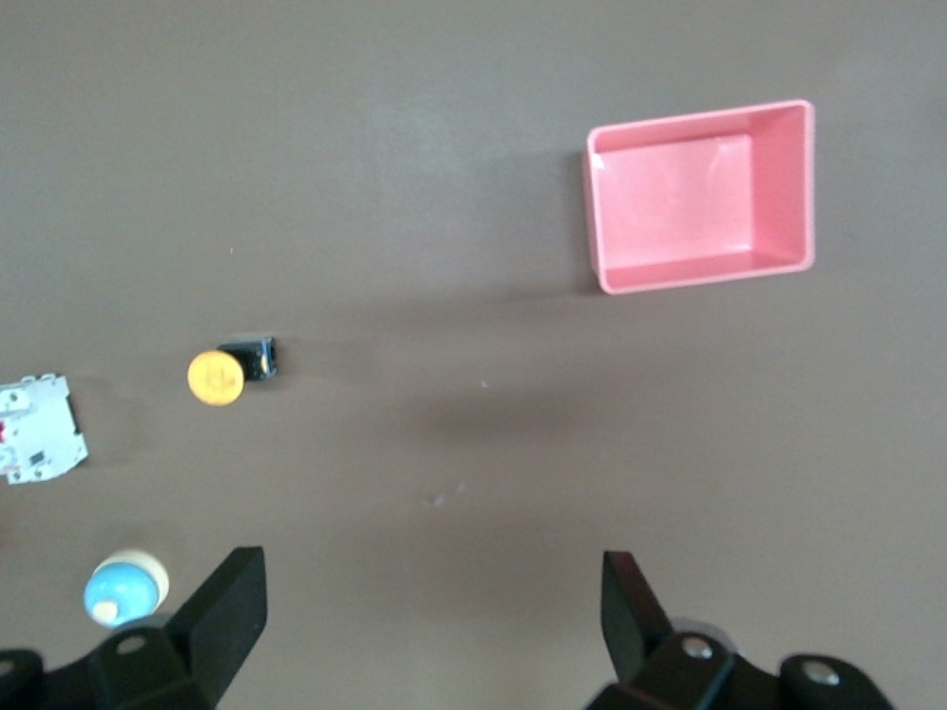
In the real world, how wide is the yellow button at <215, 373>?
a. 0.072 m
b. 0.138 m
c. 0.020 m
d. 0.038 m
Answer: d. 0.038 m
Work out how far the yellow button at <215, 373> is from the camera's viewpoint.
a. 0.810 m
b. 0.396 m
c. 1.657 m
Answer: b. 0.396 m
